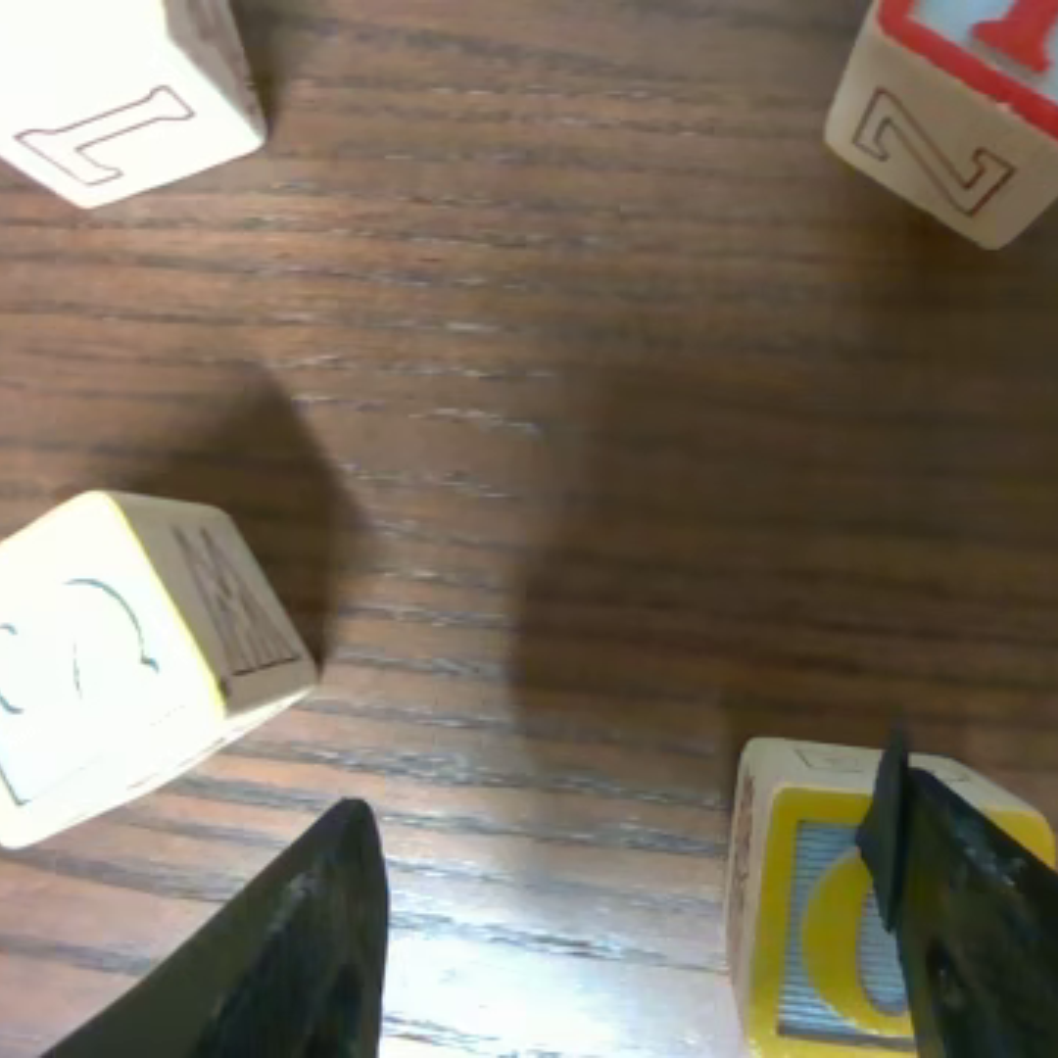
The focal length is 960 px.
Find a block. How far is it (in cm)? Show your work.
Location: (101, 650)
Edge pixels: (25, 529), (170, 778)
Apparent size = sqrt((170 - 25)^2 + (778 - 529)^2) = 288 px
Physical size: about 3.2 cm
Distance from the camera = focal length * physical size / apparent size = 960 * 3.2 / 288 = 10.7 cm
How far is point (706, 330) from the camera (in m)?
0.132
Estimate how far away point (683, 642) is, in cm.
13.0
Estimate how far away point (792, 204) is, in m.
0.132
